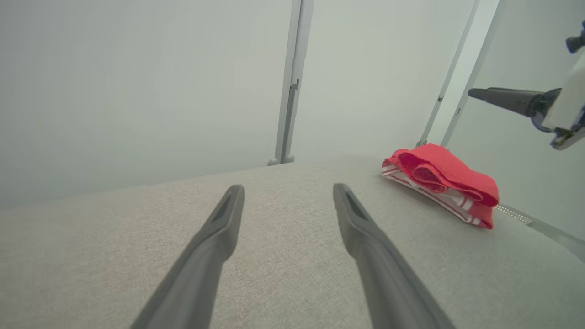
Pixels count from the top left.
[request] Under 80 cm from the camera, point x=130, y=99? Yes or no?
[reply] yes
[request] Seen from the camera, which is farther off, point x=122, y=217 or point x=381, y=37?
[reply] point x=381, y=37
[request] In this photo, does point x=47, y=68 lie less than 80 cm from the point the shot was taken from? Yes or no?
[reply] yes
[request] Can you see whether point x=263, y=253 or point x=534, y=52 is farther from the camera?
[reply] point x=534, y=52
